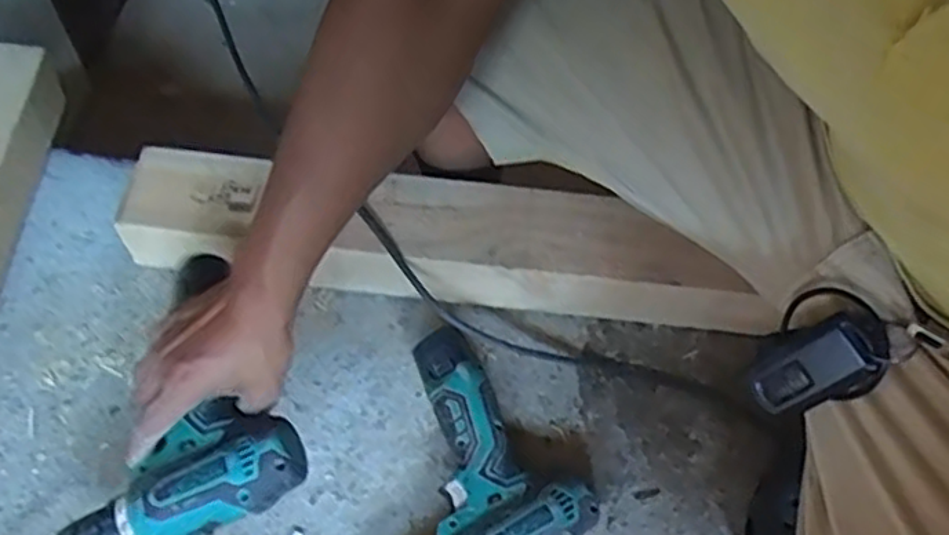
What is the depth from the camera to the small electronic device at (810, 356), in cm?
41.5
